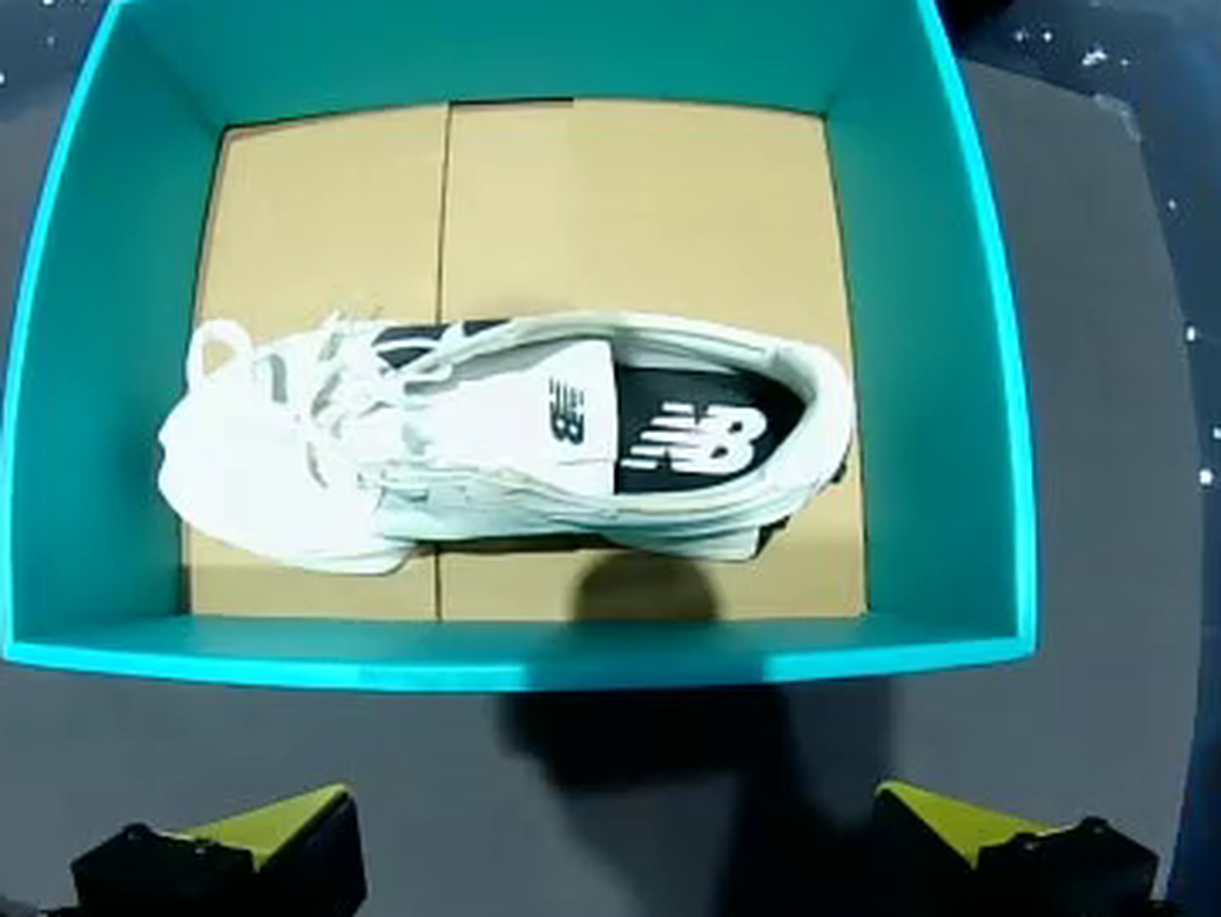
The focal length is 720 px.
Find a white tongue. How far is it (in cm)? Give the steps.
Pixel: (527, 409)
Edge pixels: (416, 418), (615, 418)
Apparent span = 615 − 416 = 199 px
Real span ≈ 6.9 cm
Distance from the camera = focal length × real span / apparent span = 720 × 6.9 / 199 = 25.0 cm
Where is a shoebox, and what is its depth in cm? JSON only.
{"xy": [484, 119], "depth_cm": 33.9}
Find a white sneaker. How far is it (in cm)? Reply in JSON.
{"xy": [342, 443], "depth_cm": 23.7}
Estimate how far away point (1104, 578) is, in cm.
36.1
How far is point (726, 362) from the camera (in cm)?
27.3
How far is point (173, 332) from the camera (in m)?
0.313
